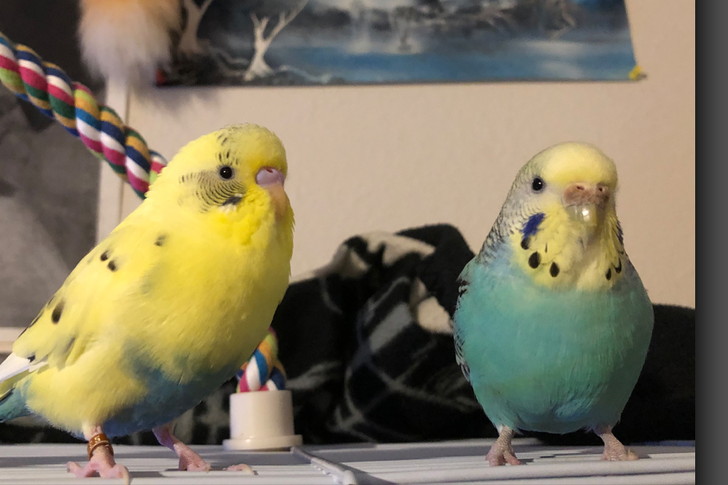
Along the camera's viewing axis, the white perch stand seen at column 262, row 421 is 39.7 cm out.
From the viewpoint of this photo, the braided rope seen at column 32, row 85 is 36.6 cm away.
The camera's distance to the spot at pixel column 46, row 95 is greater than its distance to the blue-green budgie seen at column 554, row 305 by 8.8 cm.
